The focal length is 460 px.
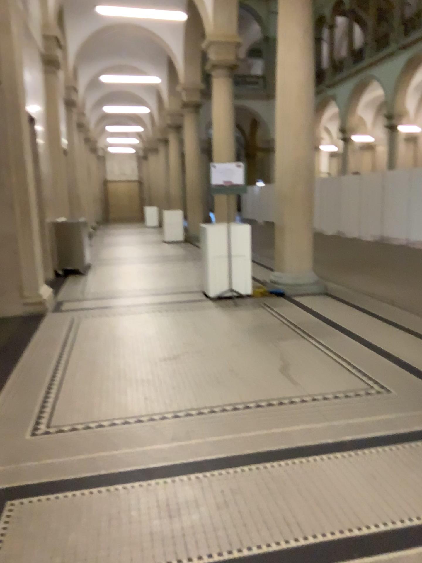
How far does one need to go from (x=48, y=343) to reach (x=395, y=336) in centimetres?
334

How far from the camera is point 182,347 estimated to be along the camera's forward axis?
4262 mm

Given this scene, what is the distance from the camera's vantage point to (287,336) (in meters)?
4.48

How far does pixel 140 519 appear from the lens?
2.04m

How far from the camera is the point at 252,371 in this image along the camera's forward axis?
364cm

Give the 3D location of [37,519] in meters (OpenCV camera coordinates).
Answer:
(-0.78, 1.06, 2.06)

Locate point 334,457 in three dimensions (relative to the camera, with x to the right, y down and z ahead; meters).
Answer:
(0.65, 0.94, 2.45)

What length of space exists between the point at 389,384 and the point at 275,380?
2.68 feet

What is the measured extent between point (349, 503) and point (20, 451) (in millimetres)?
1794

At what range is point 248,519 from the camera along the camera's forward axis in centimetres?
201

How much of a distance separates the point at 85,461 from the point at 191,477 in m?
0.60

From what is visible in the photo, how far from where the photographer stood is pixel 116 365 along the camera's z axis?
3.88m

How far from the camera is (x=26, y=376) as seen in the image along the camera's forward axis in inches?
147

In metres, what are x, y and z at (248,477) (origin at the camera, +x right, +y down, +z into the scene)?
(0.18, 0.99, 2.31)

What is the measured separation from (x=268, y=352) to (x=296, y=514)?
210cm

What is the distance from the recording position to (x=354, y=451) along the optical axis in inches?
98.8

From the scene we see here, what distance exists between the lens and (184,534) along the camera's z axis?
6.36 feet
